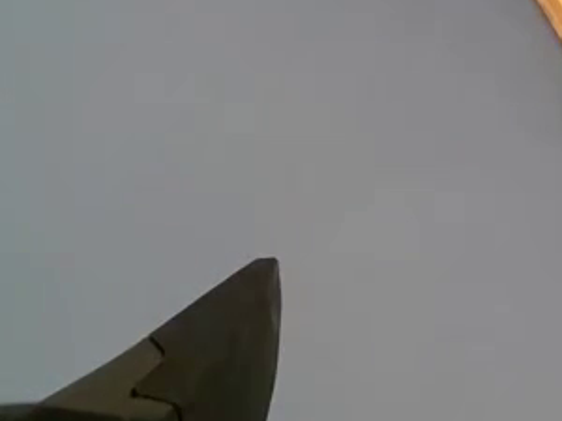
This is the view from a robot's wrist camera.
From the viewpoint of this shot, is point (29,174) under 10cm away? Return a boolean.
Answer: False
What depth does the camera see point (364,358) at? Tell me briefly.
Answer: The camera is 30.0cm from point (364,358).
how far away is point (120,266) from the camera in this shot
Tell me briefly.
Answer: Its depth is about 30.7cm.
Could you work out the distance between point (332,38) and point (120,266)? Tell me briefly.
Answer: My estimate is 16.8cm.
